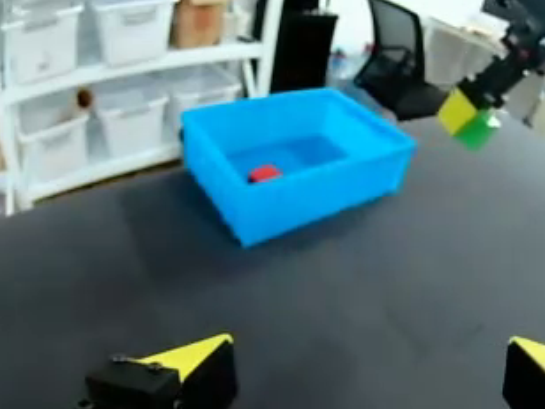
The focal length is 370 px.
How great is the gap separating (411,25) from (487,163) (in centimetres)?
103.3

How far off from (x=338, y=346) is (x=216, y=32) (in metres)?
1.374

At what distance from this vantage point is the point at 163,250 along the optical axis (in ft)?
1.135

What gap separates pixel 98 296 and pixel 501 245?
17.27 inches

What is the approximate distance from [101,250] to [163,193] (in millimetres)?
103

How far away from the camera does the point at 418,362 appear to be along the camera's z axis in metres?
0.265

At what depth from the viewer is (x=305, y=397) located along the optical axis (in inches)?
9.54

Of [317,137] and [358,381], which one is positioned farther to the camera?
[317,137]

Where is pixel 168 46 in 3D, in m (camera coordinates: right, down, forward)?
(-0.440, -0.608, 1.358)

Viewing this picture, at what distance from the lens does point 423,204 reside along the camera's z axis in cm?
43.8

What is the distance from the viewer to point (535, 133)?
708 millimetres

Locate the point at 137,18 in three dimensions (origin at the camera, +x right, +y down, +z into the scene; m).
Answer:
(-0.499, -0.613, 1.111)

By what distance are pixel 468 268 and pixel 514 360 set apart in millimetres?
300

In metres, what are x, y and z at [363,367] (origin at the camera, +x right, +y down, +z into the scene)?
(0.064, 0.125, 0.261)

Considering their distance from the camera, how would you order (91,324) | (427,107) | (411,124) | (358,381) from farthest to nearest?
(427,107)
(411,124)
(91,324)
(358,381)

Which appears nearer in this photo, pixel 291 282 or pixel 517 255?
pixel 291 282

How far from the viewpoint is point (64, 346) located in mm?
253

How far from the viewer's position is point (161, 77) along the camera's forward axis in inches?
63.34

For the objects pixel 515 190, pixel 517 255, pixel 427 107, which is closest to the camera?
pixel 517 255

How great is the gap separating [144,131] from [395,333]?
1389 millimetres

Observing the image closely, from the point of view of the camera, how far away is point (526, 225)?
1.381ft

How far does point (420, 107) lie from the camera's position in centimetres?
153.3

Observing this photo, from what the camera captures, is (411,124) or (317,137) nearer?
(317,137)
